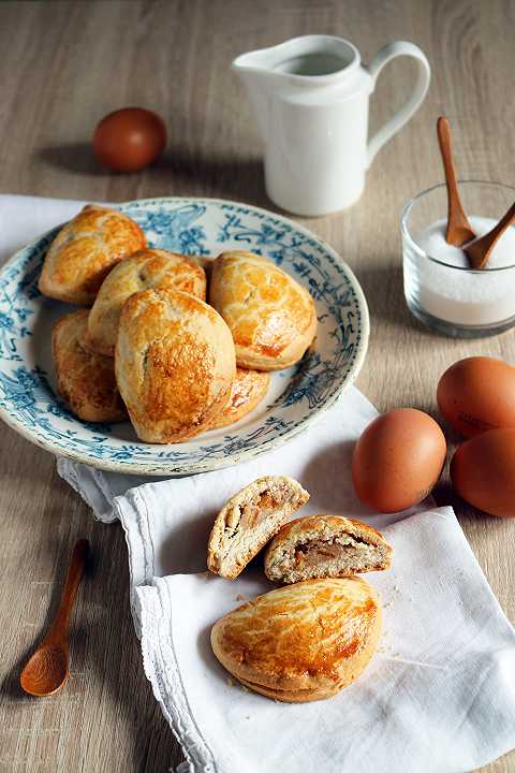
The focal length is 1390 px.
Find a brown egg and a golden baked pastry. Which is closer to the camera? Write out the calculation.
Brown egg: pixel (398, 460), depth ≈ 73.6 cm
Golden baked pastry: pixel (302, 638), depth ≈ 66.4 cm
Compare the depths: 66.4 < 73.6
Closer to the camera: golden baked pastry
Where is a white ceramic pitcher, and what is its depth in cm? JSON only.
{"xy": [321, 117], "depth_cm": 92.1}
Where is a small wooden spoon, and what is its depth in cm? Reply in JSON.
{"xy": [56, 637], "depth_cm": 71.2}
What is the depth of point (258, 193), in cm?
102.2
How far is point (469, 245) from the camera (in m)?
0.876
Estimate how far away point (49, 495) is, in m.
0.790
